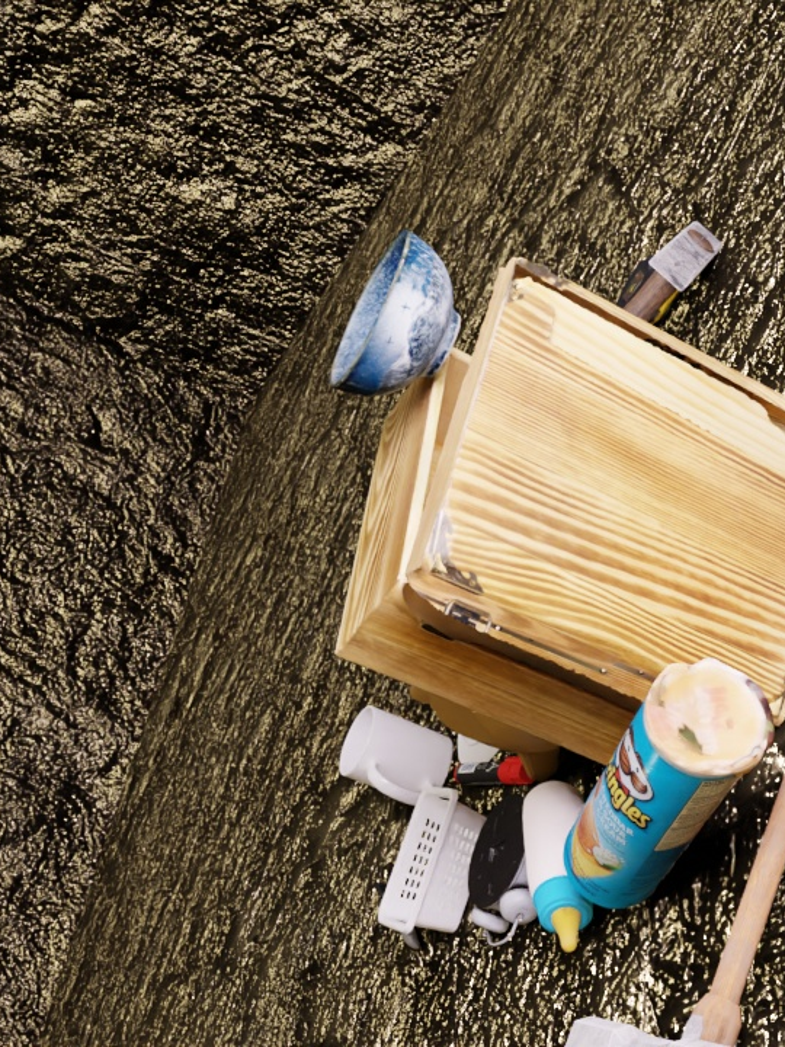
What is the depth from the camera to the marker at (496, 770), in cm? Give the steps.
Opposite edges: (448, 781), (533, 781)
Real size parallel to the image plane ≈ 7.7 cm
Size in the image = 533 - 448 = 85 px
Focal length ≈ 1330 px
Depth = focal length * real size / size in the image = 1330 * 7.7 / 85 = 120.5 cm
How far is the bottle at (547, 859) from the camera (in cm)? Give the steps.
Opposite edges: (548, 780), (563, 951)
Real size parallel to the image plane ≈ 12.7 cm
Size in the image = sqrt((563 - 548)^2 + (951 - 780)^2) = 172 px
Depth = focal length * real size / size in the image = 1330 * 12.7 / 172 = 98.2 cm
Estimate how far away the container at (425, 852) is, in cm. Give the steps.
Opposite edges: (455, 789), (403, 935)
Real size parallel to the image plane ≈ 13.8 cm
Size in the image = sqrt((455 - 403)^2 + (935 - 789)^2) = 155 px
Depth = focal length * real size / size in the image = 1330 * 13.8 / 155 = 118.4 cm
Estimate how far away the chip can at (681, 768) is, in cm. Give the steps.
Opposite edges: (736, 669), (600, 906)
Real size parallel to the image plane ≈ 17.1 cm
Size in the image = sqrt((736 - 600)^2 + (906 - 669)^2) = 273 px
Depth = focal length * real size / size in the image = 1330 * 17.1 / 273 = 83.3 cm
